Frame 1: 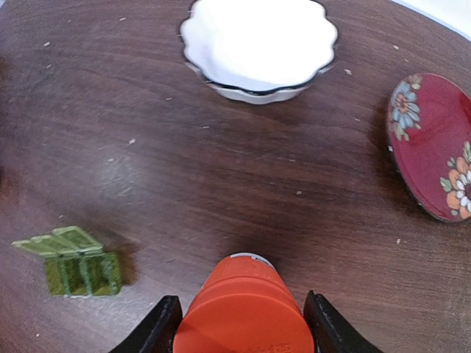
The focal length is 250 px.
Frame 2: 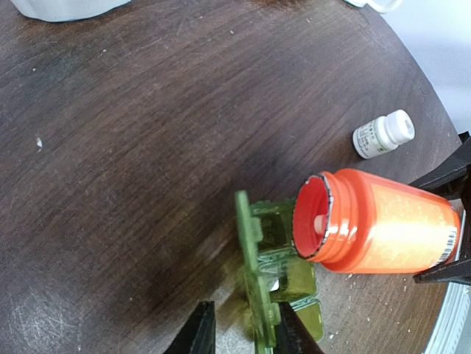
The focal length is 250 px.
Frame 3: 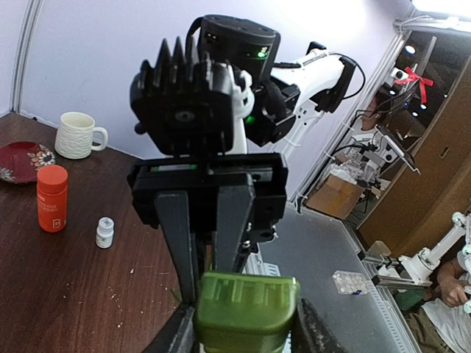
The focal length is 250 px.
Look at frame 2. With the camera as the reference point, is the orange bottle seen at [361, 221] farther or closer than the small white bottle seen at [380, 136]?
closer
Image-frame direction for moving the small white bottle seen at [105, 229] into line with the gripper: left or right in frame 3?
right
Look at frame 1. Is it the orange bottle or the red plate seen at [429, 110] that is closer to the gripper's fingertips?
the orange bottle
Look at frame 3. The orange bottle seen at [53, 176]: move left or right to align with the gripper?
right
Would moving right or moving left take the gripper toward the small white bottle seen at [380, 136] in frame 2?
right
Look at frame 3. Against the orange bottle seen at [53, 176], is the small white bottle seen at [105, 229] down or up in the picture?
down
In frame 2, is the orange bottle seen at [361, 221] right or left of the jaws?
right
